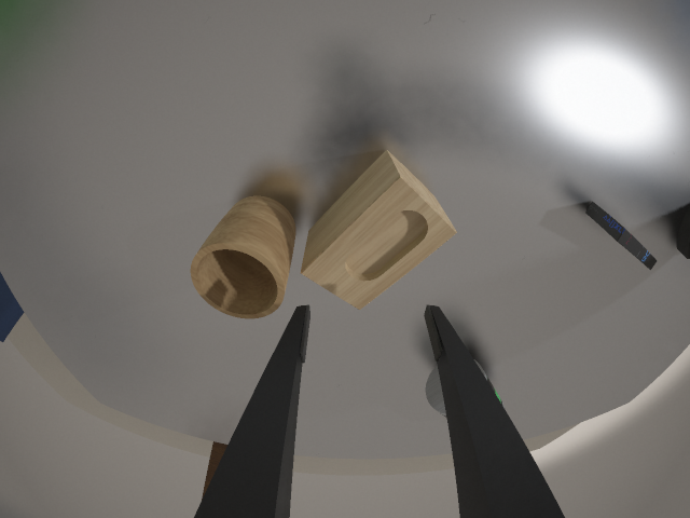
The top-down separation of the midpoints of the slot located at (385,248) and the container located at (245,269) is 7 cm.
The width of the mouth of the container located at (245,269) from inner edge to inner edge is 4 cm.
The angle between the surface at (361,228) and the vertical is 90 degrees.
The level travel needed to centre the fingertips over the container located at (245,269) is 6 cm.
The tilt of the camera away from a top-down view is 37 degrees.
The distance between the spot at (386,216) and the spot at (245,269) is 10 cm.
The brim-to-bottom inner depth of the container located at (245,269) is 5 cm.
